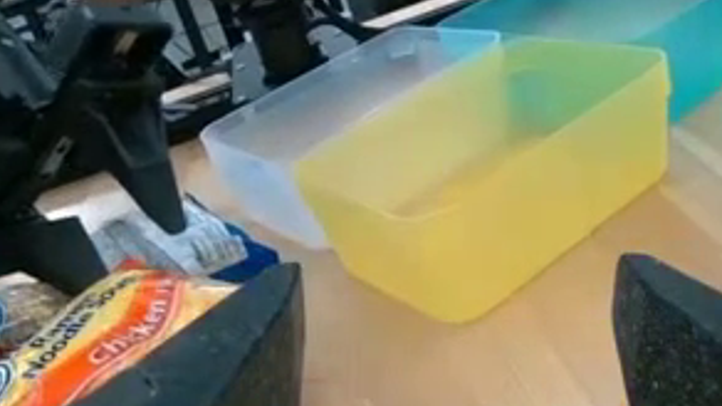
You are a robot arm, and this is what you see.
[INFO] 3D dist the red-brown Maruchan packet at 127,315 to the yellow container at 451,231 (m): 0.146
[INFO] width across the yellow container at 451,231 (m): 0.197
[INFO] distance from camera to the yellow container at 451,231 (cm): 35.8
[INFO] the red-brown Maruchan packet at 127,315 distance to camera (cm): 34.6
